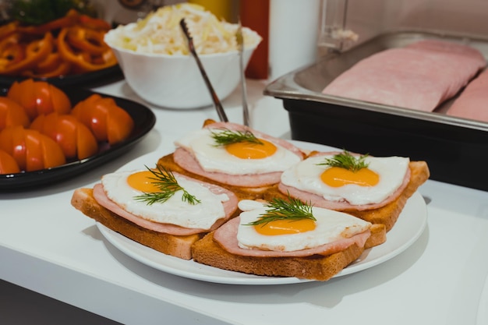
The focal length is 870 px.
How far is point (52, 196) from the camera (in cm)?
76.9
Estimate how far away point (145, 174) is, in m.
0.691
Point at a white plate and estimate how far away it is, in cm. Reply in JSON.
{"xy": [213, 274], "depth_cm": 61.4}
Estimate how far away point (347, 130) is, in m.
0.807
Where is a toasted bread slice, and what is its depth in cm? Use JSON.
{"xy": [282, 264], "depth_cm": 60.5}
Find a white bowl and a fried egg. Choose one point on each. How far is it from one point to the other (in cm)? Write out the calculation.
White bowl: at (179, 75), depth ≈ 95.4 cm
Fried egg: at (295, 229), depth ≈ 61.6 cm
Gap across the image ≈ 17.8 cm
Depth gap = 95.4 - 61.6 = 33.8 cm
Straight-line distance = √(gap across the image² + depth gap²) = √(17.8² + 33.8²) = 38.2 cm
